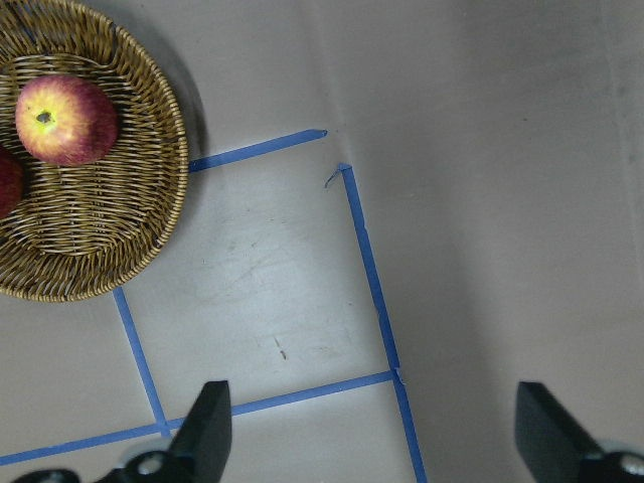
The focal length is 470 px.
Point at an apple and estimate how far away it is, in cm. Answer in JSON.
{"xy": [65, 118], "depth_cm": 34.6}
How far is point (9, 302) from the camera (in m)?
0.442
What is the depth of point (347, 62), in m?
0.398
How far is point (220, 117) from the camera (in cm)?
40.9
